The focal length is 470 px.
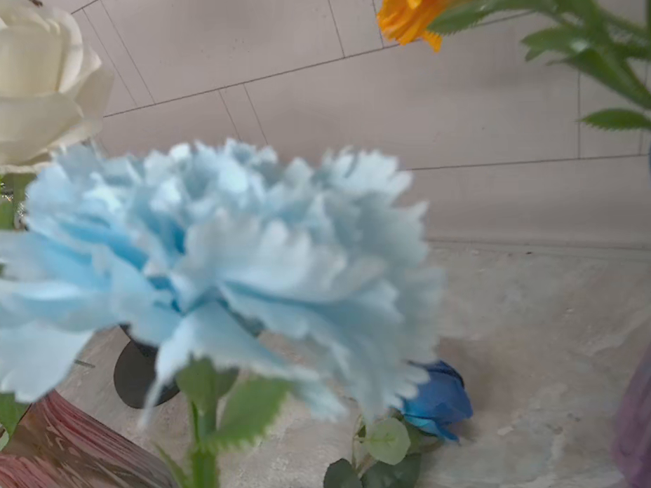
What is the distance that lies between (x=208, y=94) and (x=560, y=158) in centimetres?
35.8

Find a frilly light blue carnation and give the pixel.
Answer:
(208,263)

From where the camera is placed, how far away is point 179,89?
56.5cm

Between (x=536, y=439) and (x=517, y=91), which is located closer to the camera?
(x=536, y=439)

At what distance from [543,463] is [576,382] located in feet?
0.223

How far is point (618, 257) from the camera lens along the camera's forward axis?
18.73 inches

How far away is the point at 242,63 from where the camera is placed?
507 mm

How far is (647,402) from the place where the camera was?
29.3 centimetres

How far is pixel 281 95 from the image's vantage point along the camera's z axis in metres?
0.517

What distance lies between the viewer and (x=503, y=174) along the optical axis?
48.6 cm

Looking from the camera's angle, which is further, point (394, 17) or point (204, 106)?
point (204, 106)

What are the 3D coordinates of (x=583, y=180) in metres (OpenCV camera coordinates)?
(0.207, -0.049, 0.463)

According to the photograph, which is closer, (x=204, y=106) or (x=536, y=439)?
(x=536, y=439)

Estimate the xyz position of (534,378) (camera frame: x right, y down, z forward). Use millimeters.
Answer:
(156, 98, 415)

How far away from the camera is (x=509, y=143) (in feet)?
1.522

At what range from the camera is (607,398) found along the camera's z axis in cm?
39.0

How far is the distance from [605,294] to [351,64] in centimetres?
28.0

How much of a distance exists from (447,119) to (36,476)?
434mm
